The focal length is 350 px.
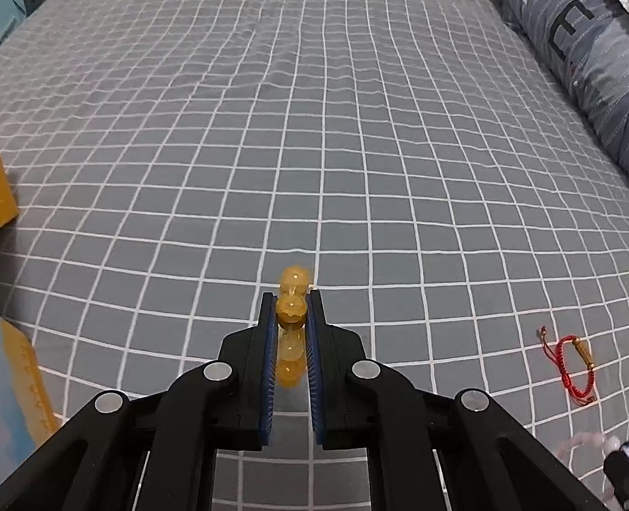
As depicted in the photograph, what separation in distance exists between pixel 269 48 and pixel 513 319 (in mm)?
574

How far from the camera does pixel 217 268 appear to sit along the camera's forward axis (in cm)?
30.5

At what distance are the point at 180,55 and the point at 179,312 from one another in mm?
497

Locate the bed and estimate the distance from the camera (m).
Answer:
(235, 104), 0.455 m

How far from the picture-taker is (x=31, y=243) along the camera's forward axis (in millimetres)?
289

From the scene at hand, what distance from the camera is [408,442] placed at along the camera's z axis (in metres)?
0.057

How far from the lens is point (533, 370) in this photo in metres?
0.269

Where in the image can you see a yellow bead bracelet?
[293, 298]

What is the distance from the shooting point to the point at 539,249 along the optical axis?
1.150 feet

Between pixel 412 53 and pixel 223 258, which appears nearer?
pixel 223 258

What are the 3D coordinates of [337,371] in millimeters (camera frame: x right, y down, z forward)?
(6, 27, 79)

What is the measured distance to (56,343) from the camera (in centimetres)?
24.0

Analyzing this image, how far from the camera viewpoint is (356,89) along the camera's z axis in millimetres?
502

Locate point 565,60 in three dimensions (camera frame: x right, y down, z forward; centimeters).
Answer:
(56.3, -40.1, 53.4)

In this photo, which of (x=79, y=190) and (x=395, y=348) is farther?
(x=79, y=190)

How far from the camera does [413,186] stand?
0.390m

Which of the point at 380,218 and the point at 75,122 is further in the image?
the point at 75,122

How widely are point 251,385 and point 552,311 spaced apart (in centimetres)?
35.0

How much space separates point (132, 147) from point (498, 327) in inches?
18.09
